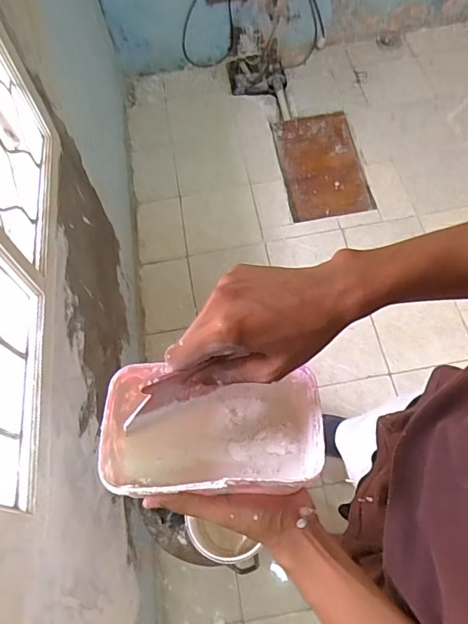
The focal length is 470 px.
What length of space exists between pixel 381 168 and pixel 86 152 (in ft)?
4.008

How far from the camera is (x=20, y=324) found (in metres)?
0.835

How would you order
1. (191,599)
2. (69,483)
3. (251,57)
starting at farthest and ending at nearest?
1. (251,57)
2. (191,599)
3. (69,483)

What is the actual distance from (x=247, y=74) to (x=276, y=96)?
185mm

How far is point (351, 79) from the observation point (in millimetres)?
2242

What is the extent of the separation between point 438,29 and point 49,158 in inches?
86.64

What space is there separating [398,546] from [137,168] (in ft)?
6.156

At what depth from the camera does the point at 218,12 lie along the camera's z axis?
6.950 ft

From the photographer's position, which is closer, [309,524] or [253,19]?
[309,524]

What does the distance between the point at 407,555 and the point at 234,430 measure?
0.588ft

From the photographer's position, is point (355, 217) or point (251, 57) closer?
point (355, 217)

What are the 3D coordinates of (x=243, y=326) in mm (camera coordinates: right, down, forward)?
(7, 10, 322)

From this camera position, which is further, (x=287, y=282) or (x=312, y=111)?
(x=312, y=111)

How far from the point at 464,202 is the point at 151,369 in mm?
2063

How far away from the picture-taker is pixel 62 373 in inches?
37.45

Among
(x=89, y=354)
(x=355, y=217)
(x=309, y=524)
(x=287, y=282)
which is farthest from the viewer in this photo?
(x=355, y=217)

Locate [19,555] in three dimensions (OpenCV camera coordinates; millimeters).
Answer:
(-303, 343, 667)

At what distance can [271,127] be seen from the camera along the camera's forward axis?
2.107 meters

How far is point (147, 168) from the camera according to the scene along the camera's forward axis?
6.548ft

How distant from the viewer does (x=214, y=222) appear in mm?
1900

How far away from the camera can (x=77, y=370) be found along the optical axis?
1.026 m

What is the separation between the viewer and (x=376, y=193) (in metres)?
1.944

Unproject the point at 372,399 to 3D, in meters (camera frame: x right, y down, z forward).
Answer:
(0.451, 0.286, 1.545)
